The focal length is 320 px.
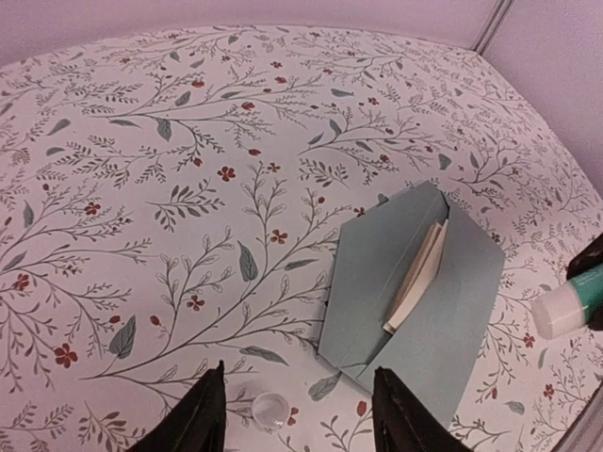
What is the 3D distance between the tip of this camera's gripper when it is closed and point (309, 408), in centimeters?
12.9

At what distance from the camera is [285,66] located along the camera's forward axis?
16.19 inches

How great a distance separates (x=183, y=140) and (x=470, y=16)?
0.765m

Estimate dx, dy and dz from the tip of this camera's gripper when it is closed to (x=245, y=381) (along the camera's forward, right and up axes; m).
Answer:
(0.105, -0.037, -0.058)

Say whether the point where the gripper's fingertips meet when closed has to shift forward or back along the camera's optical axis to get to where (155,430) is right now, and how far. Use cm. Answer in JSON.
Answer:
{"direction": "back", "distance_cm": 3.6}

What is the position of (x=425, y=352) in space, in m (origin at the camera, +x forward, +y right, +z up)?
(0.222, 0.098, -0.102)

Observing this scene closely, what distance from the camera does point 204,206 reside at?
0.267 meters

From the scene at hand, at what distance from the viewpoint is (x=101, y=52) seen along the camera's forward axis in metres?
0.365

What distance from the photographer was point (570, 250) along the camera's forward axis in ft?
1.146

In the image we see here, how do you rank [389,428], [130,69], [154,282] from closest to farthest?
[389,428] < [154,282] < [130,69]

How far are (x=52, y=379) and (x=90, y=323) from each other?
54 millimetres

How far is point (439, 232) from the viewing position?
283 millimetres

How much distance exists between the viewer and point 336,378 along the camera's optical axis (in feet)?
0.697

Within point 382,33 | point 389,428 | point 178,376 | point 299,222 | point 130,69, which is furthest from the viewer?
point 382,33

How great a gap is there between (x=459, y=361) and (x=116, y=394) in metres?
0.265

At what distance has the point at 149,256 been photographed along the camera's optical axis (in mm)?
232

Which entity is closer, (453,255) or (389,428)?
(389,428)

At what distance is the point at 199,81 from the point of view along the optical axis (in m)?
0.358

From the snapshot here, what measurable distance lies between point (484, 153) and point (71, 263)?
51.3 cm

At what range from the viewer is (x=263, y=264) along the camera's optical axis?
25.0 cm

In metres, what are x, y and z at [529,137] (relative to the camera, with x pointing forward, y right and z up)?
(0.487, 0.436, 0.158)

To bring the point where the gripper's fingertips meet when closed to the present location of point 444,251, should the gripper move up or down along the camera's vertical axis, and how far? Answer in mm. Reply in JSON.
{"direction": "up", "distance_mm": 25}

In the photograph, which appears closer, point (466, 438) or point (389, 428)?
point (389, 428)

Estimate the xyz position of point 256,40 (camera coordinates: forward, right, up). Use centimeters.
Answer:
(44.1, -6.5, 28.1)

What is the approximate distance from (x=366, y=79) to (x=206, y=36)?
0.827 feet

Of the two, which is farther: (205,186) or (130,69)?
(130,69)

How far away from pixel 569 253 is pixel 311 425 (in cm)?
41.8
